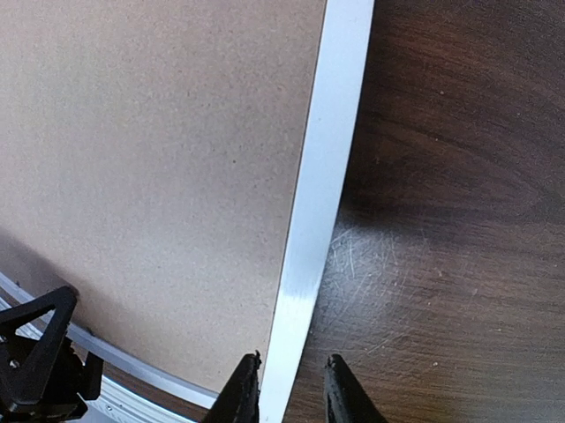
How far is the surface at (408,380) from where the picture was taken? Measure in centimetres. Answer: Relative to the camera, the surface at (408,380) sits at a depth of 15.6 centimetres.
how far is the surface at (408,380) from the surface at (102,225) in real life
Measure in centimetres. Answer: The distance separating the surface at (102,225) and the surface at (408,380) is roughly 20.9 centimetres.
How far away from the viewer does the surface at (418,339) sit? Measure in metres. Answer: In this image, the depth of the surface at (418,339) is roughly 0.144 metres.
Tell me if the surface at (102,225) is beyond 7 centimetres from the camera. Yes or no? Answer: Yes
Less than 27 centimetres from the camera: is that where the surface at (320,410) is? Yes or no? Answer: Yes
